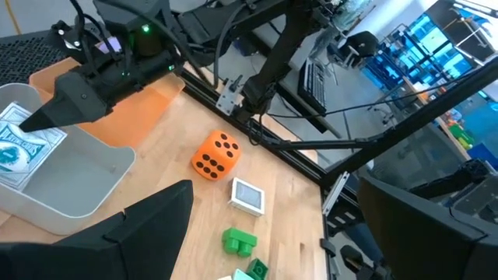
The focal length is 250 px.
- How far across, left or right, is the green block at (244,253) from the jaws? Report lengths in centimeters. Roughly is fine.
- Centering the tool tip on the green block at (244,253) calls for a sideways translation of 2cm to the left.
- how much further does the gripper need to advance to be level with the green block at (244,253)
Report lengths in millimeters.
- Along where the gripper points, the separation between its tips and the green block at (244,253) is 289mm.
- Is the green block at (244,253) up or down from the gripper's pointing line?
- To aim directly at the green block at (244,253), the end effector must shift, in its own frame, down.
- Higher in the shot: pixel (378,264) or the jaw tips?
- In the shot, the jaw tips appear higher than pixel (378,264).
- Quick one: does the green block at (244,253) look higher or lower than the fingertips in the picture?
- In the picture, the green block at (244,253) appears lower than the fingertips.
